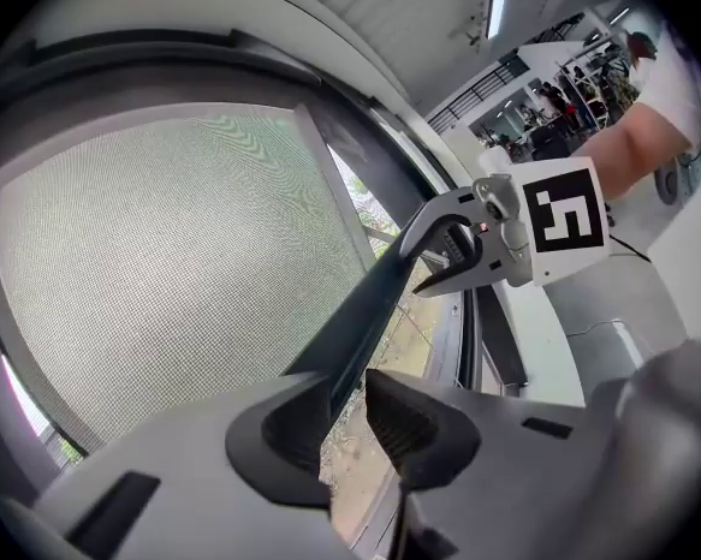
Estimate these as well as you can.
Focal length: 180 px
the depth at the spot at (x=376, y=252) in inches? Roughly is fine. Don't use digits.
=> twenty-five inches
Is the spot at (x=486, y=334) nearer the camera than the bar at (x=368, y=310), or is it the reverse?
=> the bar at (x=368, y=310)
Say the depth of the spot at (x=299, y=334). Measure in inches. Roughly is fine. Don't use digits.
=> sixteen inches
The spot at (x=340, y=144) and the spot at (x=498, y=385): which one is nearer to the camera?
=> the spot at (x=340, y=144)
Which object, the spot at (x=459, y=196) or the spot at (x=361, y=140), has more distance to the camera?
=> the spot at (x=361, y=140)
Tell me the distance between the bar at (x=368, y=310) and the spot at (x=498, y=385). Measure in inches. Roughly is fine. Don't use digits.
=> thirty-eight inches
